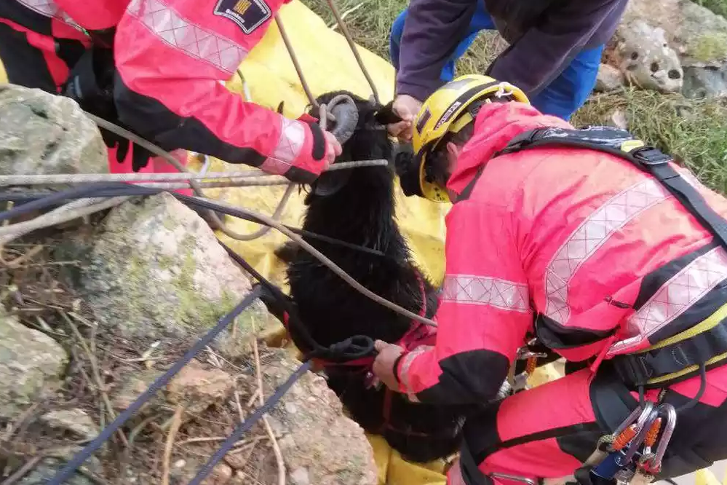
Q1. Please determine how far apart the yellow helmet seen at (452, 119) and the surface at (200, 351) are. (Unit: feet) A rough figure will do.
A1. 2 ft

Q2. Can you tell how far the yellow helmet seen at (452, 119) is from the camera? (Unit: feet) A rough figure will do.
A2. 5 ft

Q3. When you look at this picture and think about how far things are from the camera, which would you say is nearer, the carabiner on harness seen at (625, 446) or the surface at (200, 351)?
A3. the surface at (200, 351)

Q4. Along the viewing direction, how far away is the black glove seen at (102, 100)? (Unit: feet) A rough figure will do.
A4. 5 ft

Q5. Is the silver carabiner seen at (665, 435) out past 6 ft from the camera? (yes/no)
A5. no

